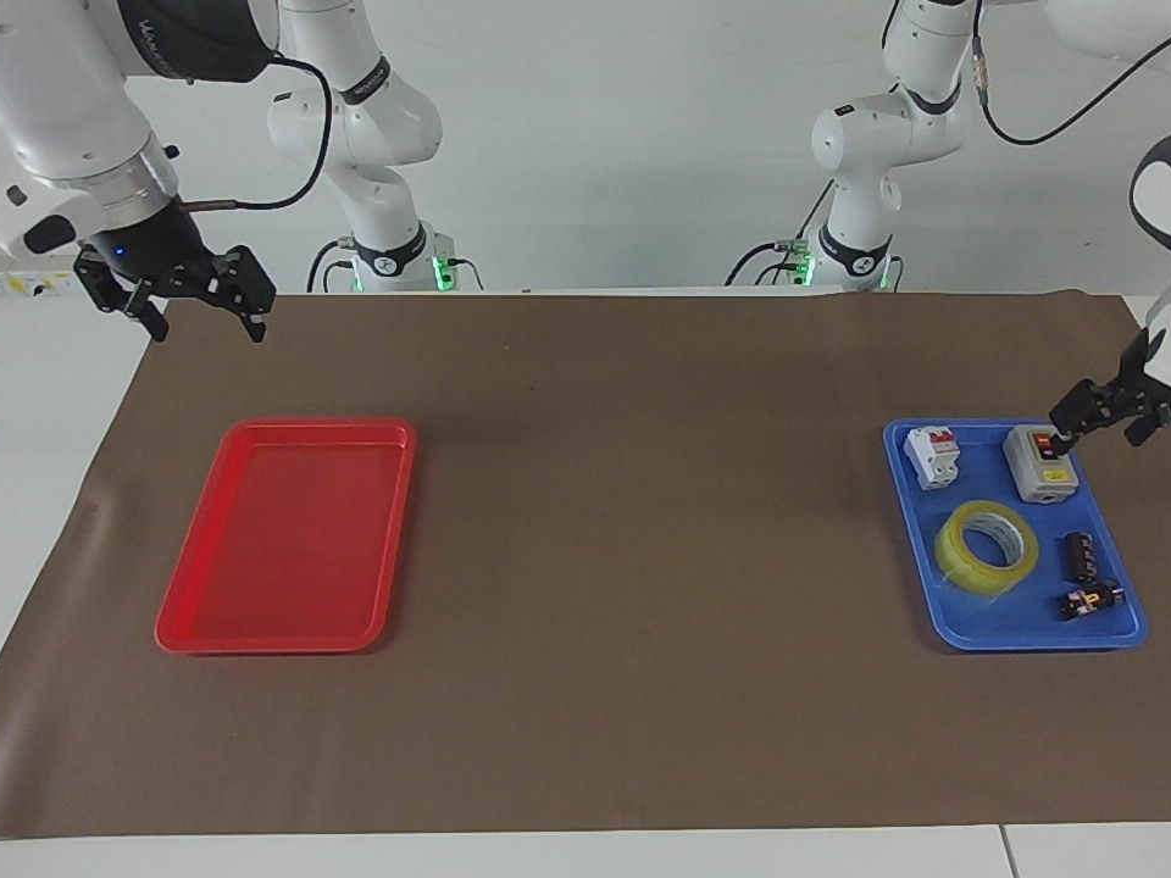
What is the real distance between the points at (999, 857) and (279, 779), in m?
0.762
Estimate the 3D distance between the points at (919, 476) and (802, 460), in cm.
15.8
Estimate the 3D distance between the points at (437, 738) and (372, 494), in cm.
34.2
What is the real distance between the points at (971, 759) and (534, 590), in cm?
53.5
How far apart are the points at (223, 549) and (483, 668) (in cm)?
38.0
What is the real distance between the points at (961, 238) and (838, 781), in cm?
160.5
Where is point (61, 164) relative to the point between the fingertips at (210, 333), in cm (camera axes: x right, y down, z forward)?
1.8, -8.5, -21.1
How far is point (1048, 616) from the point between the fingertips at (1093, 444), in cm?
24.5
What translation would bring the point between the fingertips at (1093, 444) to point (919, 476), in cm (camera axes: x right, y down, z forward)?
-10.4, 4.5, 21.8
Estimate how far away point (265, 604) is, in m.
0.919
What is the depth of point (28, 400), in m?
1.095
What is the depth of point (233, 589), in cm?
92.8
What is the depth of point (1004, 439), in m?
1.061
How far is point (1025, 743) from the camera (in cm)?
84.1
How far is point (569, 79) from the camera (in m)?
1.585
